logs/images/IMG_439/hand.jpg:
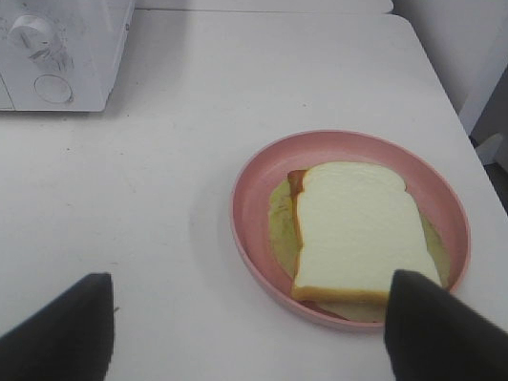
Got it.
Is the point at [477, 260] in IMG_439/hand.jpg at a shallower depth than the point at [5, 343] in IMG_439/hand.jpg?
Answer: Nope
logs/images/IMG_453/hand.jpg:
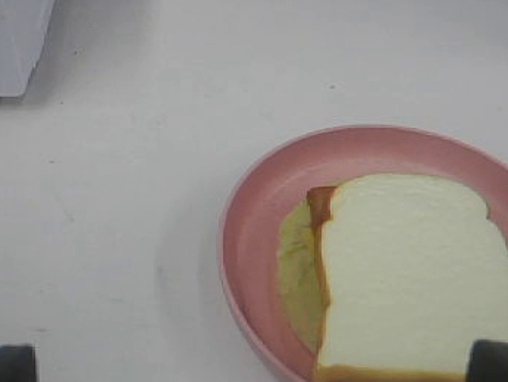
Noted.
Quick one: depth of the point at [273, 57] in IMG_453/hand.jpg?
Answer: 58.5 cm
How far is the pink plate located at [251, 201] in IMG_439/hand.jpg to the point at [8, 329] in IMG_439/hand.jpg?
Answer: 22.1 cm
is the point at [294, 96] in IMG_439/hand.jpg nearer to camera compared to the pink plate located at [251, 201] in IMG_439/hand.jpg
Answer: Nope
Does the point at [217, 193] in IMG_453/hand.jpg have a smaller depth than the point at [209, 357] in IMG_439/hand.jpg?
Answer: Nope
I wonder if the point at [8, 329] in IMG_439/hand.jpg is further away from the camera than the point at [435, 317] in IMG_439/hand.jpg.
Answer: Yep
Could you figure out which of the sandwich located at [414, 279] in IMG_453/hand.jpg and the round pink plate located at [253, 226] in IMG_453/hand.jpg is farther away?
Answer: The round pink plate
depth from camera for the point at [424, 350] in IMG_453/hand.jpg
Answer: 35.1 cm
